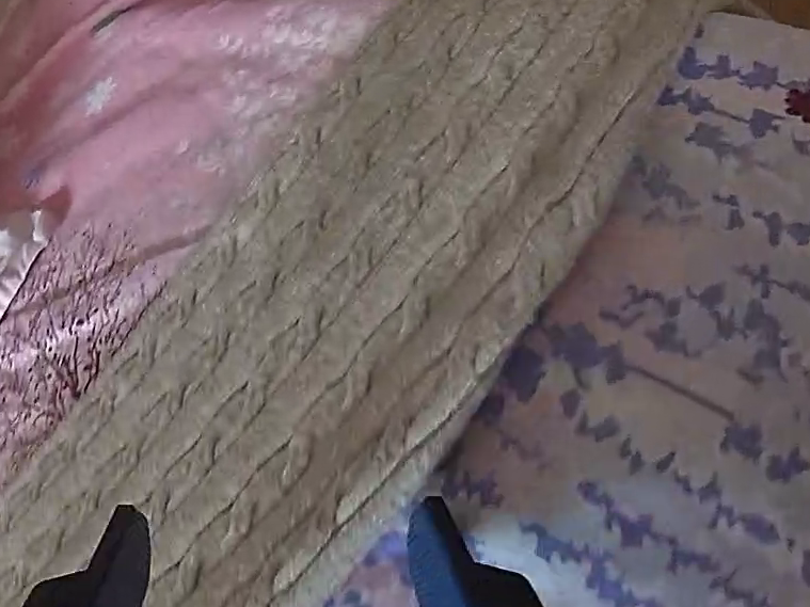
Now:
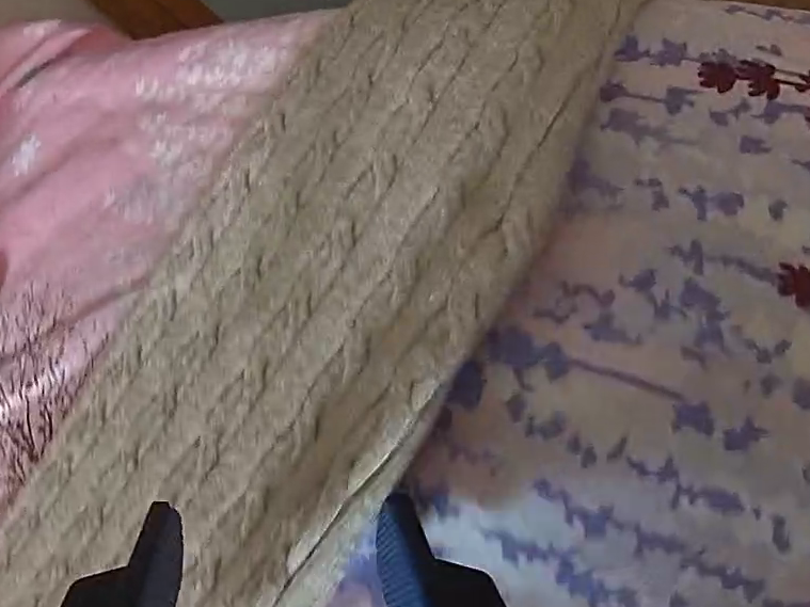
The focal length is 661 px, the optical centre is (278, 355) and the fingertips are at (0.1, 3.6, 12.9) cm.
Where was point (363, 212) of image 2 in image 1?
[432, 175]
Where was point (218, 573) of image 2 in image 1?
[254, 520]
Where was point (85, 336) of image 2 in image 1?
[144, 280]
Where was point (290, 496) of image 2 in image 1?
[341, 446]
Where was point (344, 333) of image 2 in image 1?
[405, 289]
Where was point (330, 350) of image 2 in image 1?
[390, 304]
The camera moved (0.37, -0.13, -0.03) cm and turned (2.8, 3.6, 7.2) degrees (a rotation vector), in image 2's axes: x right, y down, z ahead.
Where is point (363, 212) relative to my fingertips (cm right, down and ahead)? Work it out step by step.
Match in image 1: (432, 175)
Lens distortion: too large to triangulate
Depth by eye ≈ 14.5 cm
Right of the camera = (x - centre x) · depth / focal length = (363 - 278) · 14.5 / 661 = 1.9 cm
Down from the camera = (y - centre y) · depth / focal length = (212 - 355) · 14.5 / 661 = -3.1 cm
Offset = (right, down, depth) - fingertips = (1.9, -3.1, 14.5) - (0.1, 3.6, 12.9) = (1.8, -6.7, 1.6) cm
Between the fingers? no
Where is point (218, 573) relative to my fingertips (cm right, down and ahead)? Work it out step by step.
Match in image 1: (254, 520)
Lens distortion: too large to triangulate
Depth by eye ≈ 13.6 cm
Right of the camera ≈ -1.3 cm
Down from the camera ≈ 4.7 cm
Offset = (right, down, depth) - fingertips = (-1.3, 4.7, 13.6) - (0.1, 3.6, 12.9) = (-1.4, 1.1, 0.7) cm
Between the fingers? maybe
